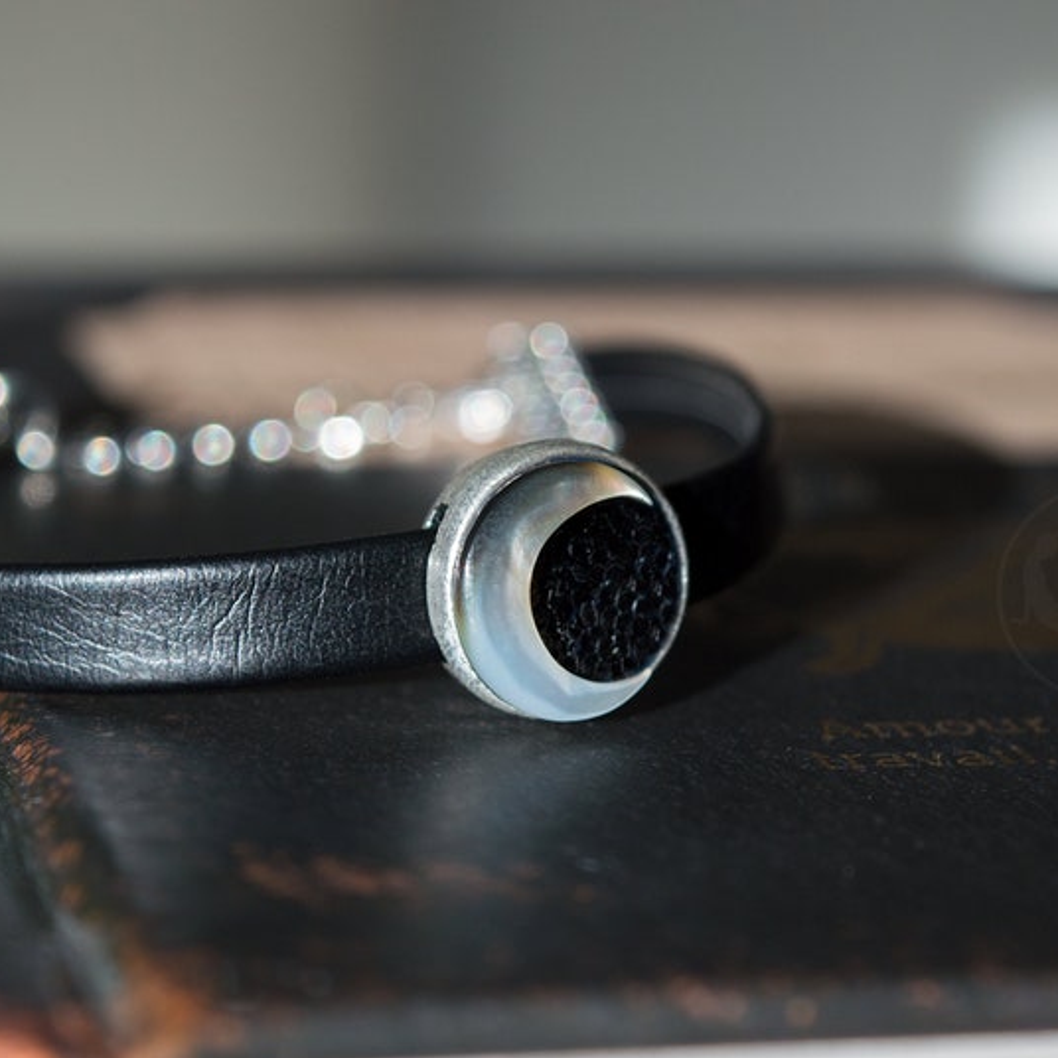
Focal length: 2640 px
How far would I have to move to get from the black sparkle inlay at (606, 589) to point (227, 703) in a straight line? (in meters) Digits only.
0.031
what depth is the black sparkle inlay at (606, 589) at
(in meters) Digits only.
0.189
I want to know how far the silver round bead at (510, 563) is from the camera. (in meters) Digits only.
0.184
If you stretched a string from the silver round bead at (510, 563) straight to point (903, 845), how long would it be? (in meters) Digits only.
0.033
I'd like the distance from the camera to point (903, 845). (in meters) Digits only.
0.175
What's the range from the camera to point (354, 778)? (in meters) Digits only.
0.184
